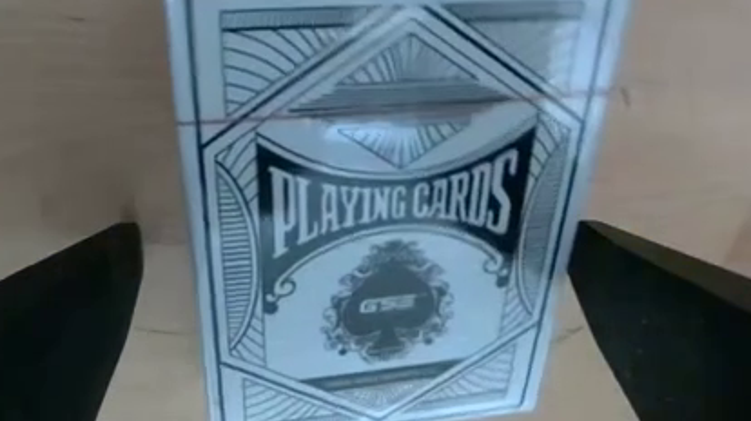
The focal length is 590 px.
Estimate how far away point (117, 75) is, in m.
0.095
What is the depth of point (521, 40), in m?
0.088
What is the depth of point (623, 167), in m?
0.120
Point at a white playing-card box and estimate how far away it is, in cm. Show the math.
Position in the image: (394, 178)
Endpoints: (190, 204), (579, 196)
Apparent size = sqrt((579 - 190)^2 + (204 - 196)^2) = 389 px
Actual size ≈ 6.6 cm
Distance from the camera = focal length * actual size / apparent size = 590 * 6.6 / 389 = 10.0 cm
